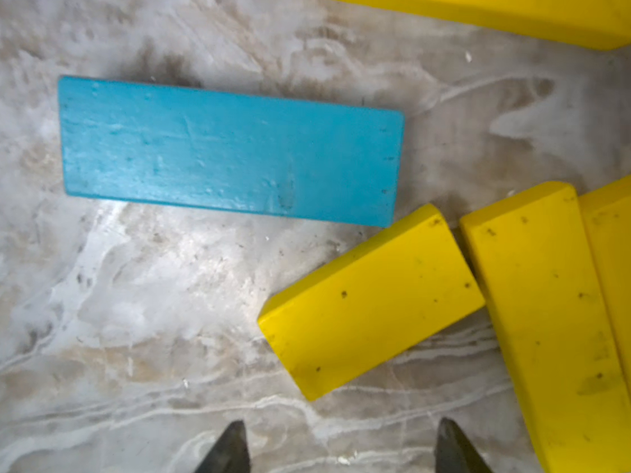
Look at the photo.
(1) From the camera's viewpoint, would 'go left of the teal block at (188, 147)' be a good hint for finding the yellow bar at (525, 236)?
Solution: No.
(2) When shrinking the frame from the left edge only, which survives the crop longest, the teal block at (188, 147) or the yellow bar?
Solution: The yellow bar.
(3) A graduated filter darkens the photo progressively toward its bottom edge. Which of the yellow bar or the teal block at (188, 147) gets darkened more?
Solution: The yellow bar.
